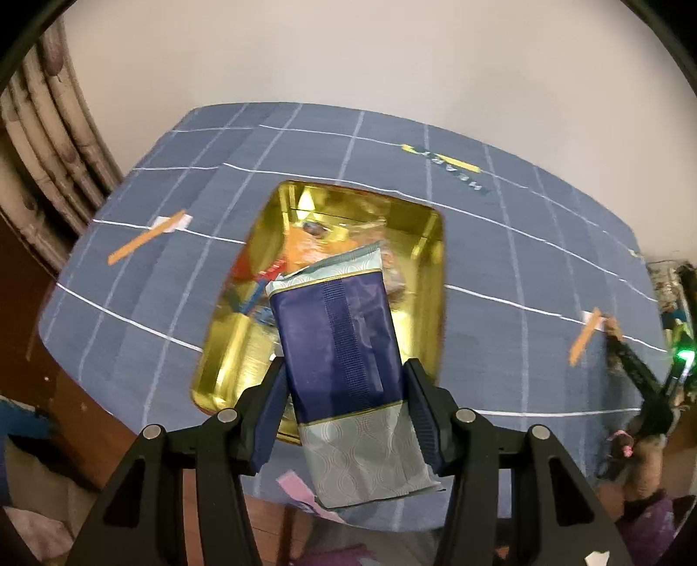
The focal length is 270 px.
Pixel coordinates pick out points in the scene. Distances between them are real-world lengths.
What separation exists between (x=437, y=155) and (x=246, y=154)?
30.6cm

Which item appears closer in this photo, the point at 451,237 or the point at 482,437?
the point at 482,437

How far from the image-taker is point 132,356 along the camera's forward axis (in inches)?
8.21

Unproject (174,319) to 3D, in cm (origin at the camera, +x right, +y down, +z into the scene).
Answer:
(-17.7, 2.3, 23.4)

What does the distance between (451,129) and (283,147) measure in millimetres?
325

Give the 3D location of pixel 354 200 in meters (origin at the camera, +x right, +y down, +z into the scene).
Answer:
(0.008, -0.100, 0.267)

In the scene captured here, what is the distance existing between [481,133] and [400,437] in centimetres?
55.0

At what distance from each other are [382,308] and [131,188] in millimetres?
473

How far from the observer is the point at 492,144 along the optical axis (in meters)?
0.42

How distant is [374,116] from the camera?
0.42m

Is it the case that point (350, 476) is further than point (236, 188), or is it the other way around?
point (236, 188)

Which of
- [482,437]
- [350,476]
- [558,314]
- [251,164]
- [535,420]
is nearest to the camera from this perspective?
[482,437]

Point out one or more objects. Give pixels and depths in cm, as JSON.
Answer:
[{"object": "navy packet", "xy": [340, 344], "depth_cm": 10.4}, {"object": "gold tin", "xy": [431, 279], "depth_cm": 25.1}]

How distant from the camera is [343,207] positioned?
28.0 cm

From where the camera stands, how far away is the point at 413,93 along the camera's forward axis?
1.244ft

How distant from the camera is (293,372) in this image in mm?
102

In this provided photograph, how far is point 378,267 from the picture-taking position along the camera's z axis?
0.12m

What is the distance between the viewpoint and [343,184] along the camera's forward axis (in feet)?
1.08
